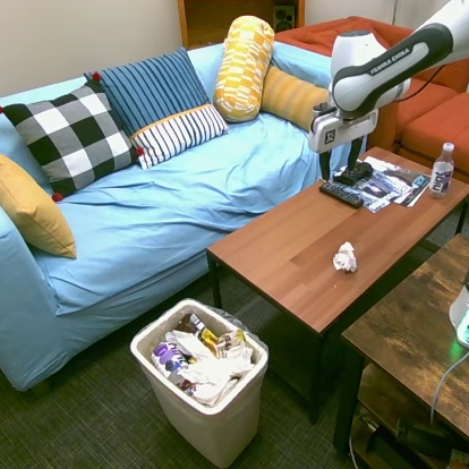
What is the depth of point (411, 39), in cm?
74.5
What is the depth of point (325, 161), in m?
1.067
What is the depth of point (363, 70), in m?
0.818
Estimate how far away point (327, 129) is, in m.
0.999
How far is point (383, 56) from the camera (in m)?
0.786
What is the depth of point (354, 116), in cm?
87.2
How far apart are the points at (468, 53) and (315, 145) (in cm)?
37.8
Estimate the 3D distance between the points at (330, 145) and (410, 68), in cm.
30.8
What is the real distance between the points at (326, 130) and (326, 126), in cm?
1.2
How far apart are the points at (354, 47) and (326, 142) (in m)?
0.214
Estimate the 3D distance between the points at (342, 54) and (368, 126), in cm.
22.2
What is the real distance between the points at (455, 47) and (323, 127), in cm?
33.9
